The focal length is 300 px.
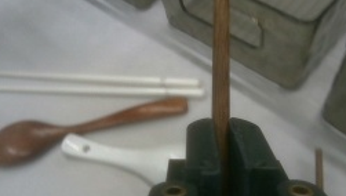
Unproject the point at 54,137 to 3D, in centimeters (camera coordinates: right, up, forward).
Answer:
(-10.0, -3.4, 25.7)

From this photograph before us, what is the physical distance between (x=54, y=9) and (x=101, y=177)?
22.5 centimetres

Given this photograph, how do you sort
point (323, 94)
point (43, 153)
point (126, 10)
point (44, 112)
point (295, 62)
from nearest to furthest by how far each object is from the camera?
point (295, 62)
point (323, 94)
point (43, 153)
point (44, 112)
point (126, 10)

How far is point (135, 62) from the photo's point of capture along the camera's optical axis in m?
0.295

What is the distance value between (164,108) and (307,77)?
4.83 inches

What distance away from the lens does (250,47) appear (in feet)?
0.776

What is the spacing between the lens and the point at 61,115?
0.918 ft

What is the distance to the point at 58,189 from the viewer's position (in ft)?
0.785

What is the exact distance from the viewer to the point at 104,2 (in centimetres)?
35.6

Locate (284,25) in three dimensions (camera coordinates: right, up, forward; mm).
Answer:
(72, 46, 191)

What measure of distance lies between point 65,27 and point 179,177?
310 millimetres

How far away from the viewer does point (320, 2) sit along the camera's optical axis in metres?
0.288

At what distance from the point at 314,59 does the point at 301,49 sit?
0.126 feet

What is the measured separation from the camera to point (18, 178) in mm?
253

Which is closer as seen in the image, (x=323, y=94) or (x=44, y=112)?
(x=323, y=94)

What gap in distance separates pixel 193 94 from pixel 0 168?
177 millimetres

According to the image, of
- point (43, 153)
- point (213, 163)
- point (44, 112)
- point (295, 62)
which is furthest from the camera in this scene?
point (44, 112)

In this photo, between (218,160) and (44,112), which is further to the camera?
(44,112)

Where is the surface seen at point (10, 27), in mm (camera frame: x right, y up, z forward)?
(-187, 81, 365)

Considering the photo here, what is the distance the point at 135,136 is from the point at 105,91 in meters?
0.056

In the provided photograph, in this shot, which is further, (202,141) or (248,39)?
(248,39)

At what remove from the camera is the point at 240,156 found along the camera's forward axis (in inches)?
2.96

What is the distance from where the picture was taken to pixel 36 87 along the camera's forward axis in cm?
30.1
